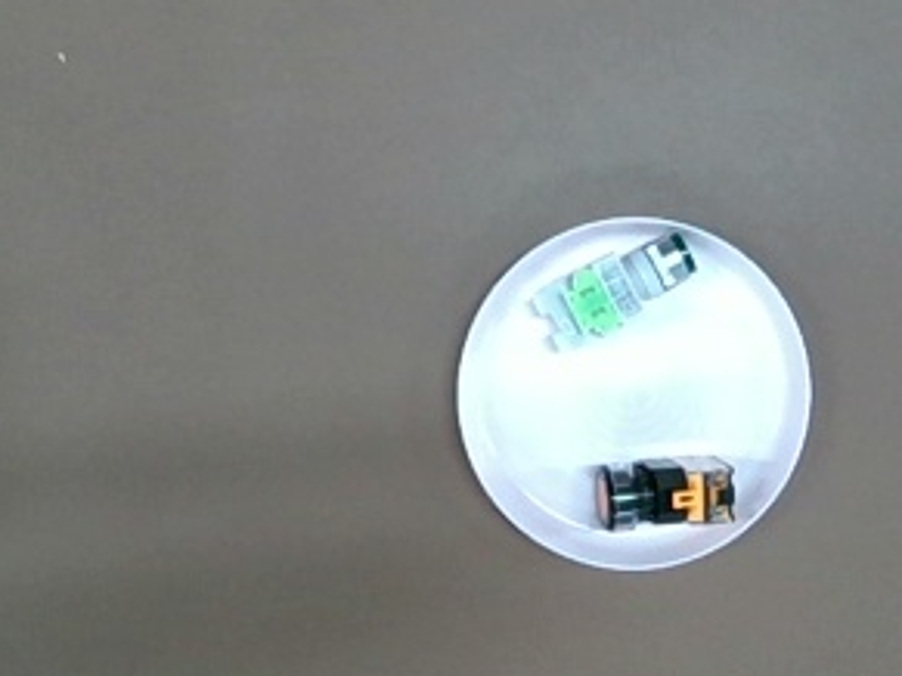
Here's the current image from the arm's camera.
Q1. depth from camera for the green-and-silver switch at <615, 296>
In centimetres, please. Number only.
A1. 61.2

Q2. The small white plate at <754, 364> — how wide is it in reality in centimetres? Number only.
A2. 18.5

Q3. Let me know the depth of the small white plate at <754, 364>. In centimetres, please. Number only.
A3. 64.1

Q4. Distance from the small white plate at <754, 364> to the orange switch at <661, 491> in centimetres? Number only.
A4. 8.7

